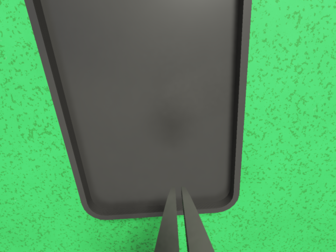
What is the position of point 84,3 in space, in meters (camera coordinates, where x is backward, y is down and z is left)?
(-0.164, -0.116, 0.078)

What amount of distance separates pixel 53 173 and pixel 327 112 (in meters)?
0.341

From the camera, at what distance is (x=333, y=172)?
0.746 feet

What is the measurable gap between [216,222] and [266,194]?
0.081 meters

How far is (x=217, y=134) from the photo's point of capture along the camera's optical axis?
8.12 inches

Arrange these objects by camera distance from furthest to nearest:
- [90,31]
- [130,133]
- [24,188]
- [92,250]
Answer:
[92,250] > [24,188] > [130,133] > [90,31]

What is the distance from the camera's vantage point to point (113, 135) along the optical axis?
0.673ft

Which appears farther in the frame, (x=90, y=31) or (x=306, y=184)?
(x=306, y=184)

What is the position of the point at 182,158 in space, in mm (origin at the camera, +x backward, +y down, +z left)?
(-215, 40, -18)

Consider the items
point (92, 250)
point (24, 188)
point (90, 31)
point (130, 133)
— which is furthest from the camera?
point (92, 250)

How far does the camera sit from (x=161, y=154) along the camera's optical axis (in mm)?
214

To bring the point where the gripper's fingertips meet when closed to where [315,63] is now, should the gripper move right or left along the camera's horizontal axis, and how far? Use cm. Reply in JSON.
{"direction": "right", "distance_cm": 14.7}

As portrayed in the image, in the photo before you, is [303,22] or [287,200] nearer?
[303,22]

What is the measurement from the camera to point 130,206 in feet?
0.780

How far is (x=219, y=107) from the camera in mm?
196

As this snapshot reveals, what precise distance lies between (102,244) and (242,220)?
0.210 meters

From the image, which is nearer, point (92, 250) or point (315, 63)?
point (315, 63)

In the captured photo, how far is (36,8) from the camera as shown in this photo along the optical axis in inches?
6.18

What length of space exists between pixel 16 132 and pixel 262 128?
0.962 ft

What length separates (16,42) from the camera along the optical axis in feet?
0.579

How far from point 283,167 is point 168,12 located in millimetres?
227

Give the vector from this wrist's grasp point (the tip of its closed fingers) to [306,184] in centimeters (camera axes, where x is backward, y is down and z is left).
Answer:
(-6.5, 1.7, -17.6)

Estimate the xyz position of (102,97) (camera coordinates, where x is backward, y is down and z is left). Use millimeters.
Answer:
(-191, -31, 73)

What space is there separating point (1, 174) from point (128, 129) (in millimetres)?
178

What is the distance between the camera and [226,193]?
232 mm

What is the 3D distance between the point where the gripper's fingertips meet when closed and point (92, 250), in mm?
205

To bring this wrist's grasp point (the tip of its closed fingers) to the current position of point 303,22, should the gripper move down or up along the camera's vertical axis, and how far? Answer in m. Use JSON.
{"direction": "up", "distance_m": 0.164}
